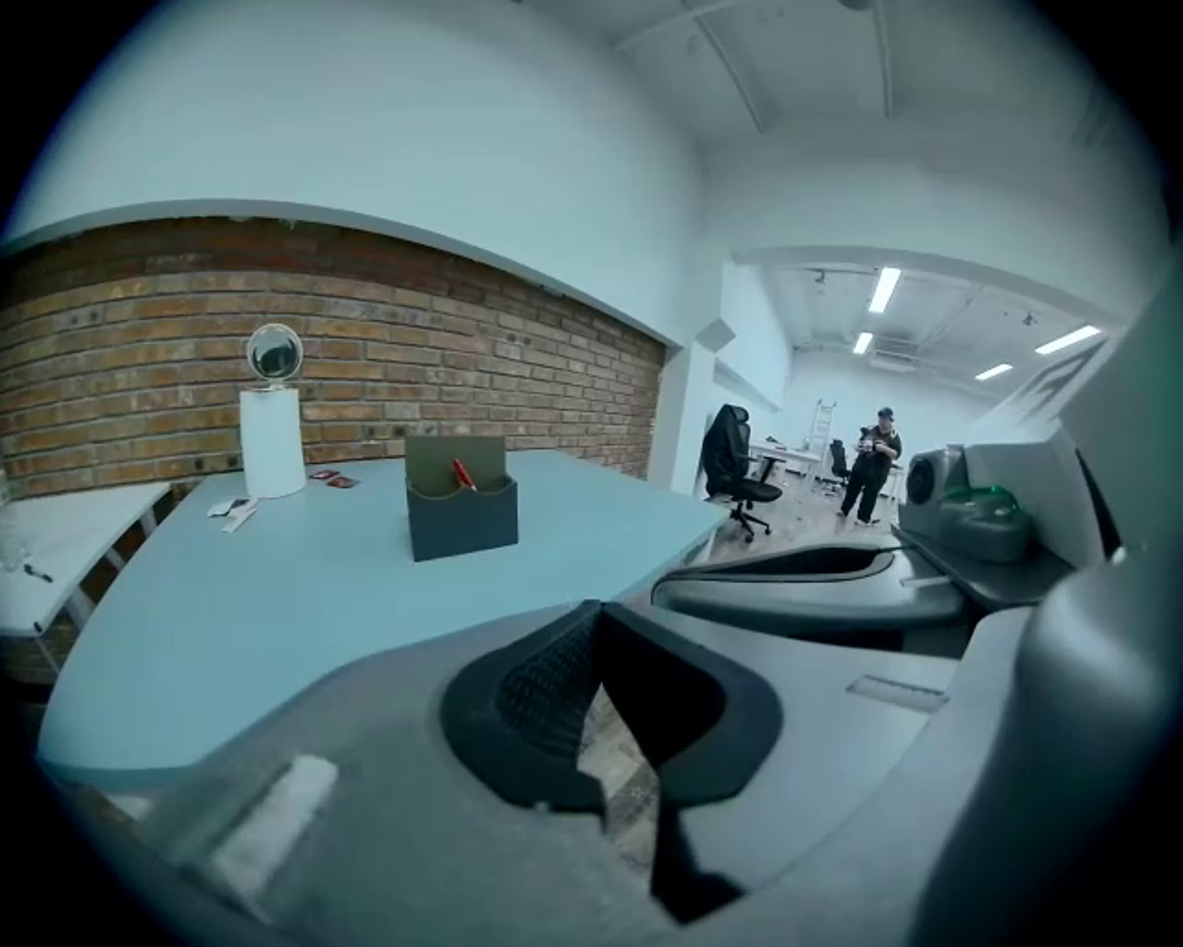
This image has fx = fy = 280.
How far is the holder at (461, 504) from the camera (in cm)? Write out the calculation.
Real size: about 15.1 cm
Edges: (406, 499), (517, 489)
Size in the image = sqrt((517 - 406)^2 + (499 - 489)^2) = 111 px
Distance from the camera = focal length * real size / size in the image = 280 * 15.1 / 111 = 38.1 cm
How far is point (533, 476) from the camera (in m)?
0.769
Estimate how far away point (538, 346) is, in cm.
103.3
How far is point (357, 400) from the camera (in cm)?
63.3
